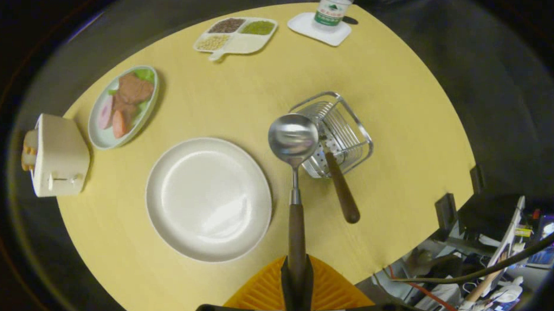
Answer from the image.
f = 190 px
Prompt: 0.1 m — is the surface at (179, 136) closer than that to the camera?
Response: no

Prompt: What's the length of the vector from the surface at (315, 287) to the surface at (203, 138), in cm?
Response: around 26.6 cm

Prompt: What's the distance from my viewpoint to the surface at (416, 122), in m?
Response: around 0.331 m

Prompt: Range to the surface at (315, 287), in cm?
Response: around 8.3 cm

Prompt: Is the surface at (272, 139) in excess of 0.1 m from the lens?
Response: yes

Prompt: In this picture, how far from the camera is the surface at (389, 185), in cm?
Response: around 30.0 cm

